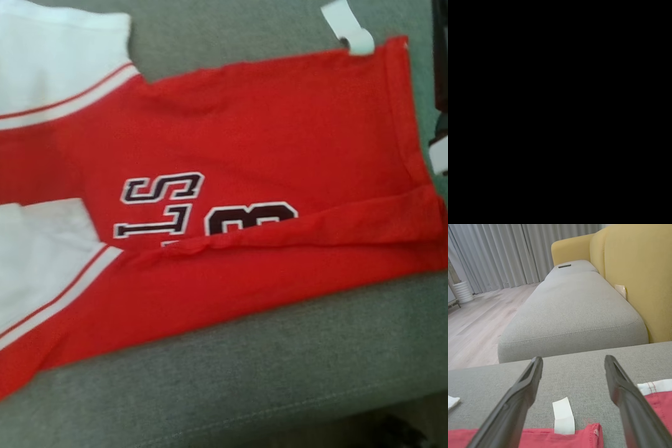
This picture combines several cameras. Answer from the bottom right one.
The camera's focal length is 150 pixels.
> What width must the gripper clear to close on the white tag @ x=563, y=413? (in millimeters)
Approx. 26 mm
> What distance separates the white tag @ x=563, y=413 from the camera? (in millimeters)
Approx. 215 mm
